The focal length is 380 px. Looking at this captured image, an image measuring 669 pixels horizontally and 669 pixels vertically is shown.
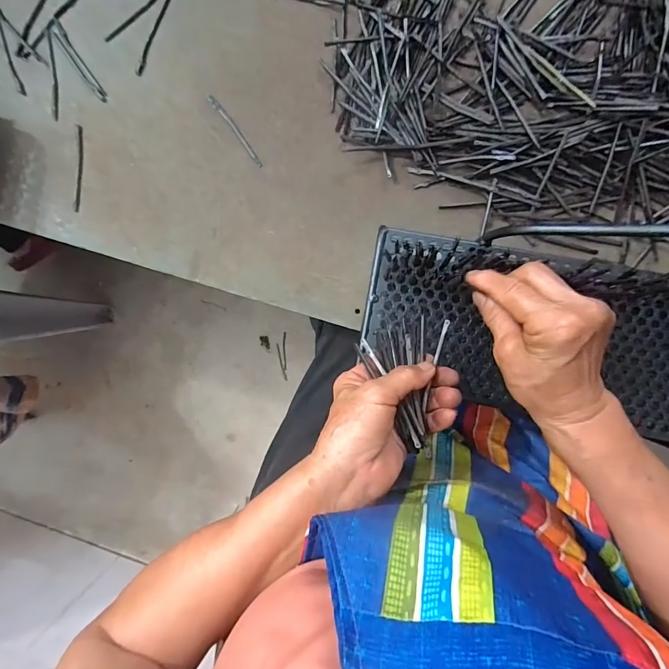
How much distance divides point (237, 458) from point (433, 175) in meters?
0.812

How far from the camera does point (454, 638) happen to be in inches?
6.44

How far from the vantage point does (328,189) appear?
1.410 ft

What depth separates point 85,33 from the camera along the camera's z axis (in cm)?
43.1

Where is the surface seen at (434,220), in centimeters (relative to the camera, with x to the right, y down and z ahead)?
(11.2, -12.6, 42.2)

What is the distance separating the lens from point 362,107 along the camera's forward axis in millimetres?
416

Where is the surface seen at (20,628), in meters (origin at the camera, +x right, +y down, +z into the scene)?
(-0.616, 0.576, 0.743)

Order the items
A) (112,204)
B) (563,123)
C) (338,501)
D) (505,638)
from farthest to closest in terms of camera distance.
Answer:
(112,204) > (563,123) > (338,501) > (505,638)

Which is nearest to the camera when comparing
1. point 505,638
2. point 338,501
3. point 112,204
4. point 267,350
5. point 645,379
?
point 505,638

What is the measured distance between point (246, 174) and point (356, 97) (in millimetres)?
147

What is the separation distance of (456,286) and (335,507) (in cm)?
21.4

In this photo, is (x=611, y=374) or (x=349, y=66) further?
(x=349, y=66)

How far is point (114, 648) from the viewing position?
0.813 feet

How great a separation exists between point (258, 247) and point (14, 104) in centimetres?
33.1

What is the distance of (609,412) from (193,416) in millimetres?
956

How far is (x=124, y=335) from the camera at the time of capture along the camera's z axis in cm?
103.9

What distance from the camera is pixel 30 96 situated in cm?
43.9

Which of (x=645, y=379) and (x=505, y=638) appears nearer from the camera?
(x=505, y=638)

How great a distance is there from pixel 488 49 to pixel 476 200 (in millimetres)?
155

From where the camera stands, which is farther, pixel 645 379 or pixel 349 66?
pixel 349 66

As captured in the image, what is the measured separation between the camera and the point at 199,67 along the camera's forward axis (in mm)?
426

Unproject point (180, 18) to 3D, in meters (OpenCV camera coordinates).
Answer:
(-0.173, -0.354, 0.425)

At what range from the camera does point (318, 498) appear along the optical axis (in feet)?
0.845
